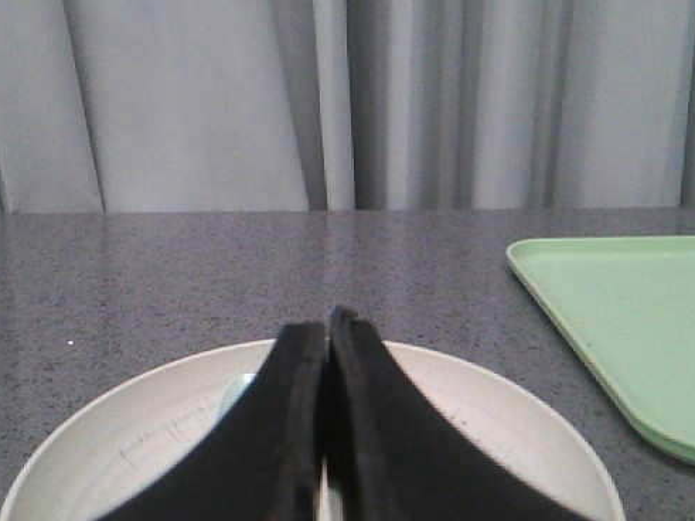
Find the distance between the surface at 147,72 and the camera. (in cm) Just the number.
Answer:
61.5
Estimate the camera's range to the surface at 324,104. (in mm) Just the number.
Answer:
632
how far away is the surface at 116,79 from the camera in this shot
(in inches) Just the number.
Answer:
24.3
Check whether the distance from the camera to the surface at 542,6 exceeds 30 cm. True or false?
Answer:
true
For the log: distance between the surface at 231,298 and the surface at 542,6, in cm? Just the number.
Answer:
39.6
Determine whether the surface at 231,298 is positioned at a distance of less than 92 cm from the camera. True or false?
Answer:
true
